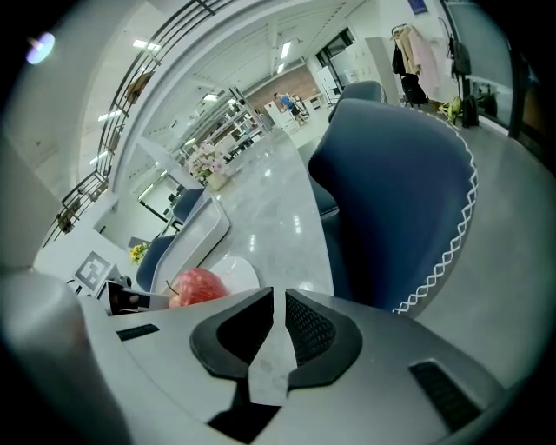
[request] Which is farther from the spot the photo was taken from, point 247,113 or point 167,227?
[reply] point 247,113
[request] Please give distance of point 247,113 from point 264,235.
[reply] roughly 2.805 meters
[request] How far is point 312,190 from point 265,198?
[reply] roughly 0.106 meters
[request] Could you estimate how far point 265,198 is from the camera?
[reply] roughly 0.272 meters
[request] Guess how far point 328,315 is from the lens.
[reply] roughly 0.062 meters
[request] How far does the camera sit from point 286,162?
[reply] roughly 0.325 meters
